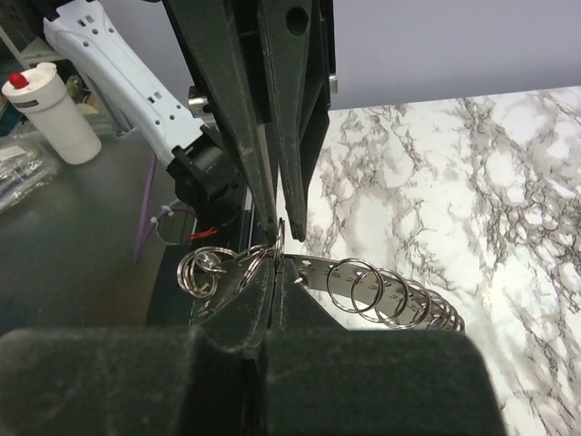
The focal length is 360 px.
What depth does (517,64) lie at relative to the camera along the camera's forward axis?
2.137 feet

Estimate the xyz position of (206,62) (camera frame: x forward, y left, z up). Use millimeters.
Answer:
(127, 31, 57)

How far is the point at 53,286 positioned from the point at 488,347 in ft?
1.903

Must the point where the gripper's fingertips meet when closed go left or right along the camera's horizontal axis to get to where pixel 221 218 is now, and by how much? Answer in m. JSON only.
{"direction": "left", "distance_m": 0.097}

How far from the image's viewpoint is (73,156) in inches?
26.53

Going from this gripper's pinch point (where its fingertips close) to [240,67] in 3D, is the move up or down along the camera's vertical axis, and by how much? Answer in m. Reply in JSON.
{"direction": "up", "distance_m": 0.075}

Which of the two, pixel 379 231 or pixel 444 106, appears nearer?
pixel 379 231

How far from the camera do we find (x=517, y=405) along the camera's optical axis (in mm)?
349

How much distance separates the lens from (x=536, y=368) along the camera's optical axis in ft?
1.204

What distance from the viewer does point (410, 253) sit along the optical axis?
47.1 cm

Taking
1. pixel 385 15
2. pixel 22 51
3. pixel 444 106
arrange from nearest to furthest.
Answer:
1. pixel 385 15
2. pixel 444 106
3. pixel 22 51

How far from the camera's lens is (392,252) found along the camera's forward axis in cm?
47.6

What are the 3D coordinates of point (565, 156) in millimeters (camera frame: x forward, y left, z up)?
(540, -417, 97)

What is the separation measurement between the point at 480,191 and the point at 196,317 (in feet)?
1.435

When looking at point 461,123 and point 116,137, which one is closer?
point 461,123

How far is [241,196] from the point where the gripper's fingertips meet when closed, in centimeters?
40.2

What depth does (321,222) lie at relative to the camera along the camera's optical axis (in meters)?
0.525

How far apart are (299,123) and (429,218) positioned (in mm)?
417

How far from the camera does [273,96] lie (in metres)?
0.132

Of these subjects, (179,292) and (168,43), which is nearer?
(179,292)

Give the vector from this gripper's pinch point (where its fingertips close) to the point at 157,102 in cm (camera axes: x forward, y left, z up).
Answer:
(27.0, 15.4, 15.9)

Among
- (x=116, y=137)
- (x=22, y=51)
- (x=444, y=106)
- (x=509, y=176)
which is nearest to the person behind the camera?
(x=509, y=176)

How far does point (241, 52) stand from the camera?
0.431 feet

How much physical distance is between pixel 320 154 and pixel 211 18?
0.501m

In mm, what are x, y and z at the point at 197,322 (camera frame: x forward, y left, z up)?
(446, 120, -129)

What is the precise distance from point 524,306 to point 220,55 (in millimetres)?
437

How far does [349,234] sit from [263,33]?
0.399m
